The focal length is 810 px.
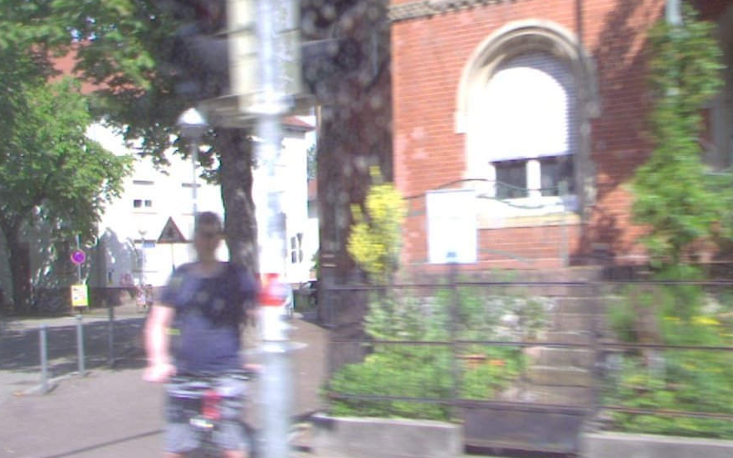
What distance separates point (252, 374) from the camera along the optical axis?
431cm

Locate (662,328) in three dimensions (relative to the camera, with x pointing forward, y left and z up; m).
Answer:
(6.98, -2.62, -0.85)

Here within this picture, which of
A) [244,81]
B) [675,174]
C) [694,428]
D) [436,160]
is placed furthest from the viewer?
[436,160]

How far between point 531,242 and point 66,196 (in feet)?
103

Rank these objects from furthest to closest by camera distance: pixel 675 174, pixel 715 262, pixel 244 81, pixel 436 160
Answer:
pixel 436 160
pixel 715 262
pixel 675 174
pixel 244 81

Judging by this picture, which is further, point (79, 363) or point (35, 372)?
point (79, 363)

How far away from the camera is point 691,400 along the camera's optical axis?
5.96 metres

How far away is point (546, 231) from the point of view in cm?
1146

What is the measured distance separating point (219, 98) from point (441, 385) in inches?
132

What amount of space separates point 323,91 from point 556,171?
8617mm

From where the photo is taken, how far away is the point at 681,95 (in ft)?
28.3

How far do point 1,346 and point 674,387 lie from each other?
17925 millimetres

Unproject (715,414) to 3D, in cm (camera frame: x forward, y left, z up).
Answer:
(494, -222, -113)

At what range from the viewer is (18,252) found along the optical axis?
4155cm

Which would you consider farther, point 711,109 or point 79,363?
point 79,363

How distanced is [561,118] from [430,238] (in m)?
2.57

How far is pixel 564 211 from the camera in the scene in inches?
373

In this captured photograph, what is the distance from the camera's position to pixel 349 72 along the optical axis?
362 cm

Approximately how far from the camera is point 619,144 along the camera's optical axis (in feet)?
35.8

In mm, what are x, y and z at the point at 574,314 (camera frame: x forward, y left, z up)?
(8624, -2250, -877)

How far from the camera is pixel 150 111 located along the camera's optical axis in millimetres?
25596

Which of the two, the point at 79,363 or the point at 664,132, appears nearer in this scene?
the point at 664,132

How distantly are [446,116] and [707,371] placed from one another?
7.24 m
